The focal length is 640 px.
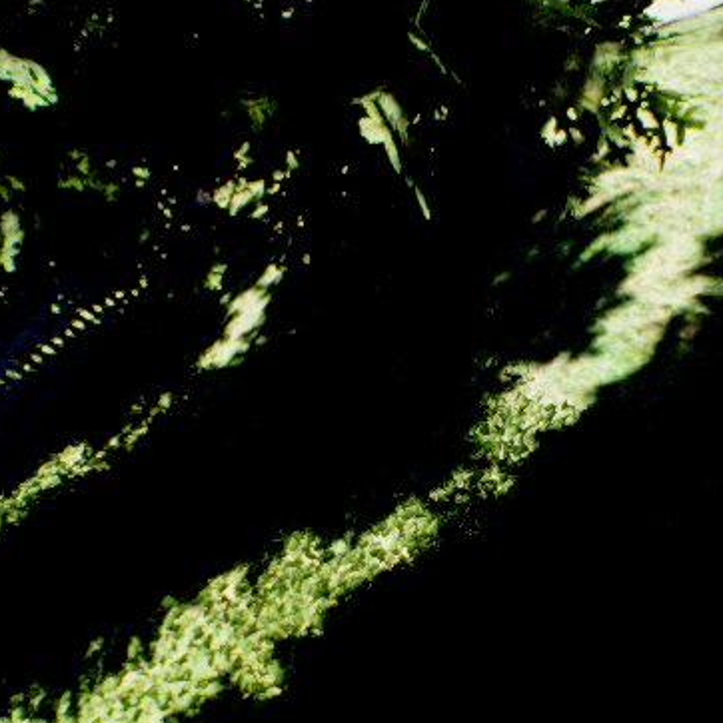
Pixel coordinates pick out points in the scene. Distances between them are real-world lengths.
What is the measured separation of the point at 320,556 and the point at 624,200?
165 inches

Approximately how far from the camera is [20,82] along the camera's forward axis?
7.62m

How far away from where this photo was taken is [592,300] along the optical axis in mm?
5424

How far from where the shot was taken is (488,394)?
18.3ft

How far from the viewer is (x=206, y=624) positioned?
18.8ft

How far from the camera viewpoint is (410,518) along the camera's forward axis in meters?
5.22

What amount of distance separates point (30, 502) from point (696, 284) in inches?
358

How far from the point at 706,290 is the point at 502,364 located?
181 centimetres

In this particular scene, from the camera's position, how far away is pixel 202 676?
5.33m

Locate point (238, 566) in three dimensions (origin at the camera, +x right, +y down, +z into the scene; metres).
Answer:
(-1.08, 1.92, 5.94)

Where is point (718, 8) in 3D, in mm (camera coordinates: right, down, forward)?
(3435, -3296, 6163)

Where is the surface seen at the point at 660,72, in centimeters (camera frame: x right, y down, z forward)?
(300, -279, 640)

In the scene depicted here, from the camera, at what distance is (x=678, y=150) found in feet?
18.7

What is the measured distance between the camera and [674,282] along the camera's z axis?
194 inches

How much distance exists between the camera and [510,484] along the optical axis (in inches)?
190
